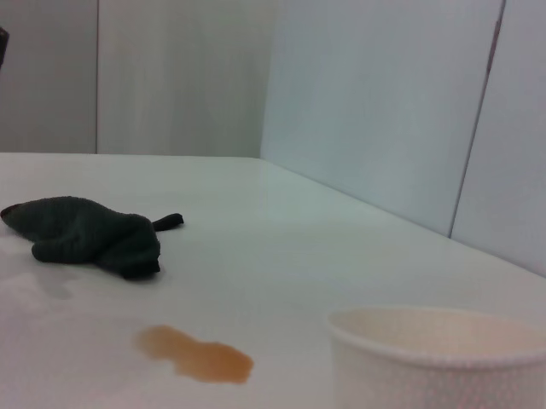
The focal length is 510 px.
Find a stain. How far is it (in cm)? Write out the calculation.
Pixel: (211, 362)
Edges: (136, 338), (249, 375)
Span in pixels = sqrt((249 - 136)^2 + (375 - 338)^2) = 119 px
Actual span: about 6.8 cm
Distance = focal length * actual span / span in pixels = 510 * 6.8 / 119 = 29.1 cm
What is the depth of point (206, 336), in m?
0.299
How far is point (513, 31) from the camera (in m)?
0.485
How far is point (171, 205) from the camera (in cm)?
53.5
